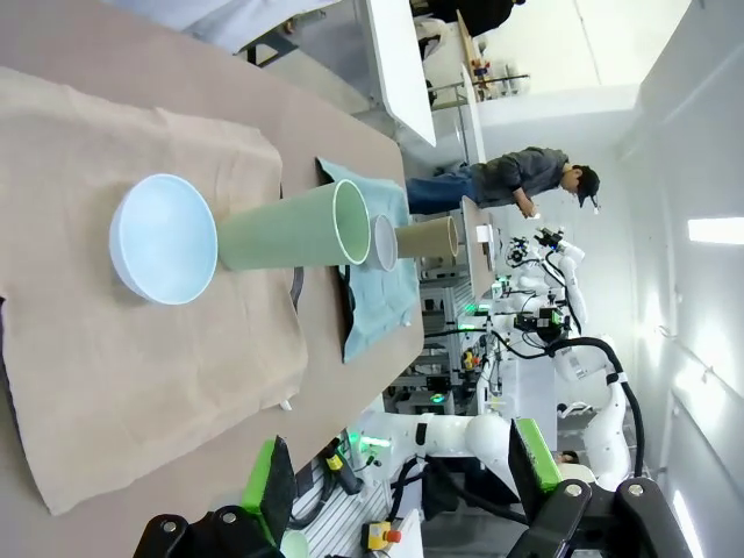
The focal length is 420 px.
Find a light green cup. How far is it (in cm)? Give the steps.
Position in the image: (319, 227)
Edge pixels: (292, 198), (295, 265)
Apparent size = √((295 - 292)² + (265 - 198)²) = 67 px
Actual size ≈ 7.2 cm
Distance from the camera = focal length × actual size / apparent size = 420 × 7.2 / 67 = 45.1 cm
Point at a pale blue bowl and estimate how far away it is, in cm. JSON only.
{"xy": [164, 231], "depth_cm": 37.2}
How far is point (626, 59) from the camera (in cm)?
401.8
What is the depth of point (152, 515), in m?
0.35
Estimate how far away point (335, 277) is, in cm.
86.5
